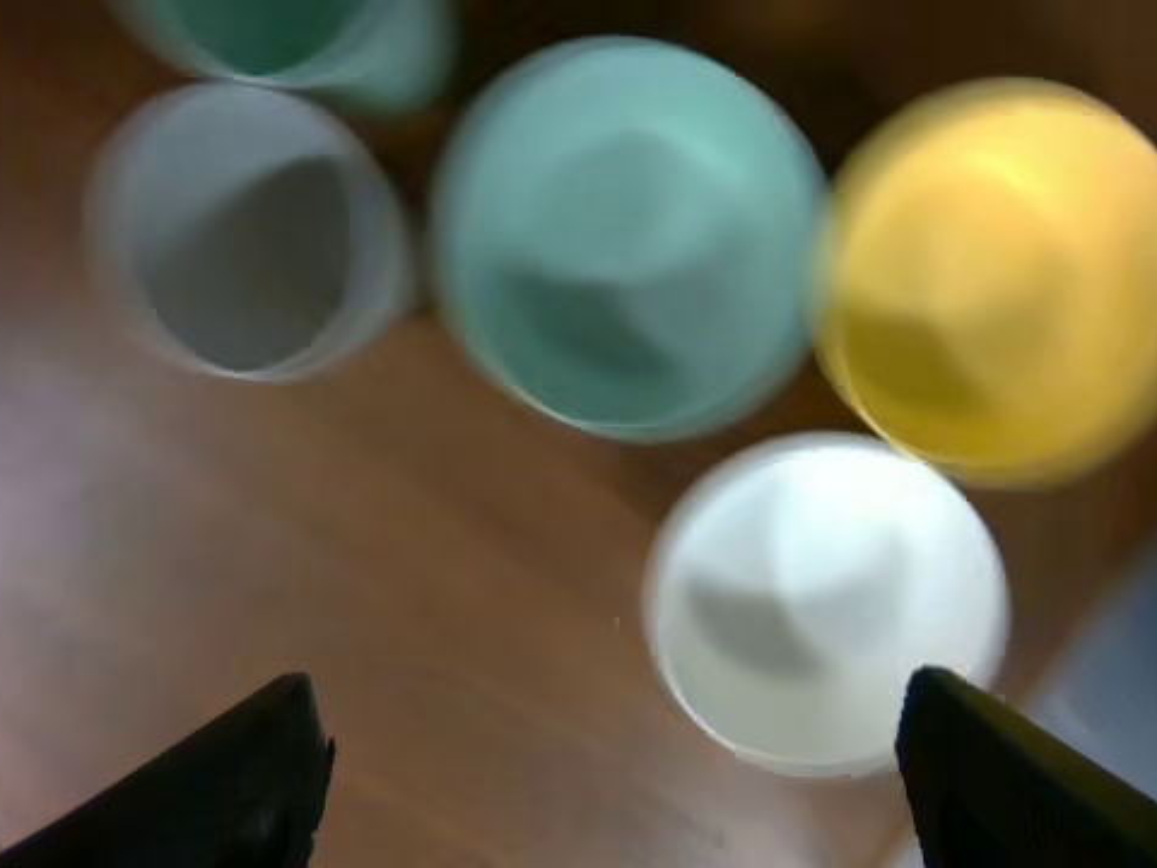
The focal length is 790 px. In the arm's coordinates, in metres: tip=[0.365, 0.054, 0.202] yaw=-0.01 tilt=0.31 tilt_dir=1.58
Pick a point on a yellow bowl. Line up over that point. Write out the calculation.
Yellow bowl: pixel (1013, 312)
Going straight down, the gripper lands at: (623, 442)
Offset right in the image ≈ 0.146 m
Offset up in the image ≈ 0.051 m
Image right, in the arm's axes = (cos(yaw), sin(yaw)) = (cos(-0.01), sin(-0.01)) = (1.000, -0.010)
Image up, in the arm's axes = (-sin(yaw), cos(yaw)) = (0.010, 1.000)
Move = offset right * image right + offset up * image up = 0.146 * (1.000, -0.010) + 0.051 * (0.010, 1.000) = (0.147, 0.050) m
Goal = tip + move = (0.365, 0.054) + (0.147, 0.050) = (0.512, 0.104) m
Length of the move = sqrt(0.147^2 + 0.050^2) = 0.155 m
Lined up already (within 0.02 m)? 0.155 >= 0.02, so no
